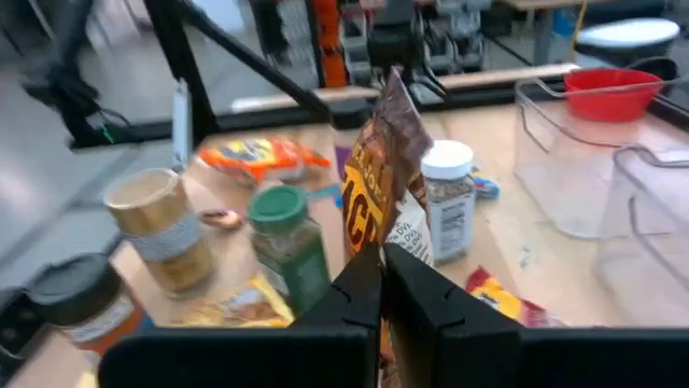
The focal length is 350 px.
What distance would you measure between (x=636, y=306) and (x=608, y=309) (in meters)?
0.021

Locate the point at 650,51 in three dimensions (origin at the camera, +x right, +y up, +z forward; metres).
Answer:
(1.412, 0.669, 1.595)

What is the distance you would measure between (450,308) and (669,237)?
224 millimetres

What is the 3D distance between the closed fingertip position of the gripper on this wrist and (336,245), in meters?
0.258

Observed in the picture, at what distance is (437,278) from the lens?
0.255 ft

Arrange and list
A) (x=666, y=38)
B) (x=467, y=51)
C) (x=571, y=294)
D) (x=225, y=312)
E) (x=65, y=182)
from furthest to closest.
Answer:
(x=65, y=182) → (x=467, y=51) → (x=666, y=38) → (x=571, y=294) → (x=225, y=312)

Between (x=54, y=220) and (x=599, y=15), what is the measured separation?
3.490 meters

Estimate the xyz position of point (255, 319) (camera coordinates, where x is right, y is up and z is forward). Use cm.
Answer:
(-6.4, -8.8, 24.6)

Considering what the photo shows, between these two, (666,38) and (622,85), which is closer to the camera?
(622,85)

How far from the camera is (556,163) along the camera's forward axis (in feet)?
1.071

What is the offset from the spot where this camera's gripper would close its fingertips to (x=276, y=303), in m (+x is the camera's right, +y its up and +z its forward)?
(-0.065, -0.066, 0.164)

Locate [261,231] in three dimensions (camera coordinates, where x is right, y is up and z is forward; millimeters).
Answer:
(-59, -25, 244)

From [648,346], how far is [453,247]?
287mm

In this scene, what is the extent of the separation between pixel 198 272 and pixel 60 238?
214.5 cm

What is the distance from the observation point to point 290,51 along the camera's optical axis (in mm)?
2619

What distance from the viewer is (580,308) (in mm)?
268

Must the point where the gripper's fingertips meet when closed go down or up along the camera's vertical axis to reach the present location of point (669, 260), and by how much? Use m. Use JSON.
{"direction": "down", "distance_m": 0.021}

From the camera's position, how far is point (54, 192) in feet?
7.754

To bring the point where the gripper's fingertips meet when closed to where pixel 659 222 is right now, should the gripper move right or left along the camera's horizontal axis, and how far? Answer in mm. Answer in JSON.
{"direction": "right", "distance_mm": 180}

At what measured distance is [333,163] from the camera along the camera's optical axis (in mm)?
508

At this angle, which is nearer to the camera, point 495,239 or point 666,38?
point 495,239

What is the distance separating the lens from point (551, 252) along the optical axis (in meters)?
0.318

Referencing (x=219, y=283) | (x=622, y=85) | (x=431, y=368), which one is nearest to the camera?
(x=431, y=368)

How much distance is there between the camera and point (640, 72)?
51.4cm

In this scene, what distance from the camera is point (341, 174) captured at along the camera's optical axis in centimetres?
41.8

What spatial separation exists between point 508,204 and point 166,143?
1.961ft
